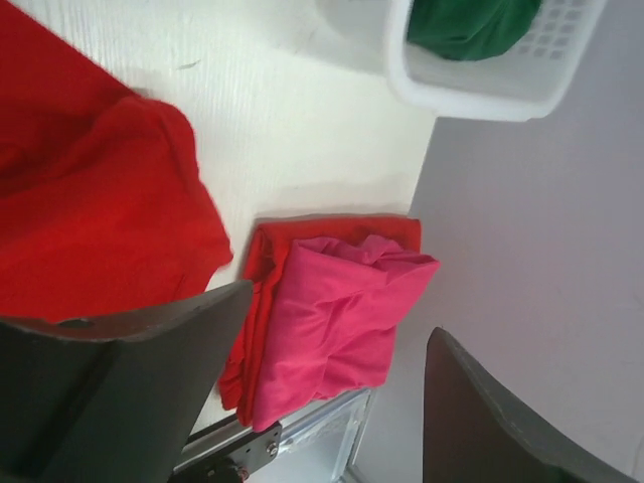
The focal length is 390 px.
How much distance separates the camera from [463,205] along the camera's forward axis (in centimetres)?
46.7

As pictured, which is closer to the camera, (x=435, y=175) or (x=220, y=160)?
(x=220, y=160)

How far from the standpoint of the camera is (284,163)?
1.119 ft

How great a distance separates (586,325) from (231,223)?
1.298 feet

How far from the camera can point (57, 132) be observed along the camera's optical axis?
0.653 feet

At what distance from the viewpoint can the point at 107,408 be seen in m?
0.070

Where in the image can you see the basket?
(473, 96)

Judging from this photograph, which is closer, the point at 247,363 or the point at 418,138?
the point at 247,363

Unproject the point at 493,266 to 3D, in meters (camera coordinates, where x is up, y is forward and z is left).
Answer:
(-0.023, 0.474, -0.206)

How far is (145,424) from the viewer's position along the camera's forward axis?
0.281ft

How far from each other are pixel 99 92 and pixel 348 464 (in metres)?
0.672

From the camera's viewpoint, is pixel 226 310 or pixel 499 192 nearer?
pixel 226 310

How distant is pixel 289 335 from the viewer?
0.351m

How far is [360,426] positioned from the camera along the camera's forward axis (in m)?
0.652

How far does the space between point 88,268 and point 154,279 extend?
4.4cm

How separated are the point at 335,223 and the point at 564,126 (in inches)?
9.40

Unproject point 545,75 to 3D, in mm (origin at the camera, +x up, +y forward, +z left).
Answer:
(161, 365, -209)

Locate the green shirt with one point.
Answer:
(473, 25)

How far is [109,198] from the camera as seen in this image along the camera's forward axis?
22.2cm
